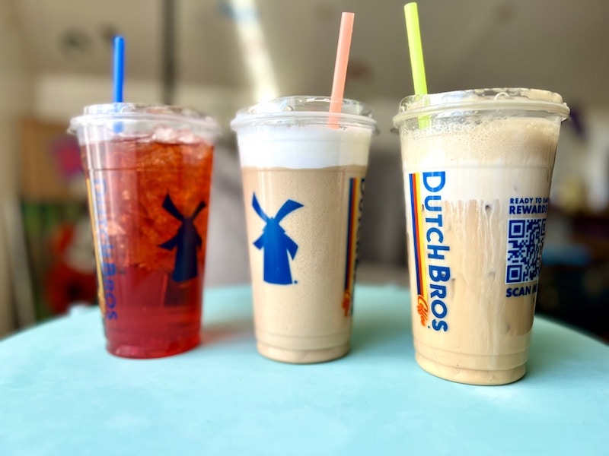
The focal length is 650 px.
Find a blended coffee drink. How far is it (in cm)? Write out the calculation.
Pixel: (476, 226)
Endpoints: (469, 381), (483, 91)
Apparent span = sqrt((483 - 469)^2 + (381 - 91)^2) = 290 px
Physical span: about 17.4 cm
Depth = focal length * physical span / apparent span = 650 * 17.4 / 290 = 39.0 cm
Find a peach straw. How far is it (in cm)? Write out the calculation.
Pixel: (340, 66)
Endpoints: (333, 127), (348, 13)
Apparent span = sqrt((348 - 333)^2 + (127 - 13)^2) = 115 px
Physical span: about 7.4 cm
Depth = focal length * physical span / apparent span = 650 * 7.4 / 115 = 41.8 cm
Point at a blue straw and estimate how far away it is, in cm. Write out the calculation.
Pixel: (119, 68)
Endpoints: (118, 102), (119, 36)
Apparent span = sqrt((119 - 118)^2 + (102 - 36)^2) = 66 px
Physical span: about 4.5 cm
Depth = focal length * physical span / apparent span = 650 * 4.5 / 66 = 44.3 cm
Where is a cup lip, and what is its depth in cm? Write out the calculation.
Pixel: (481, 102)
Endpoints: (400, 106), (562, 99)
Apparent span = sqrt((562 - 400)^2 + (106 - 99)^2) = 162 px
Physical span: about 9.5 cm
Depth = focal length * physical span / apparent span = 650 * 9.5 / 162 = 38.1 cm
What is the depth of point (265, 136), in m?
0.422
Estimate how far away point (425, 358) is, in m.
0.419
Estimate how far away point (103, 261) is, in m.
0.449
